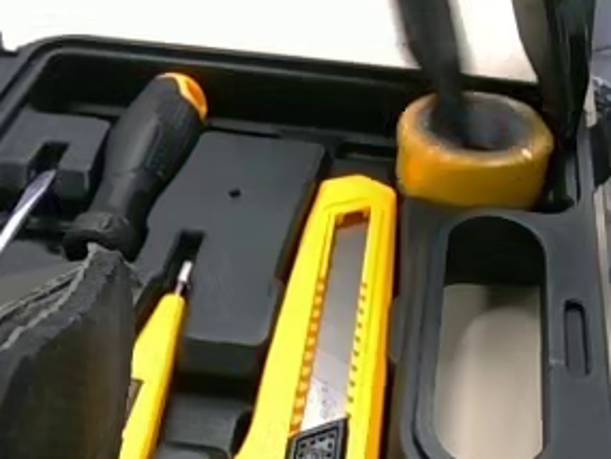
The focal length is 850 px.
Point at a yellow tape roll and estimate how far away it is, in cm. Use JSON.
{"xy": [477, 172], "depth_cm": 23.8}
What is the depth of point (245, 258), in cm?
22.8
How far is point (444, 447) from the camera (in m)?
0.20
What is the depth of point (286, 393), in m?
0.19
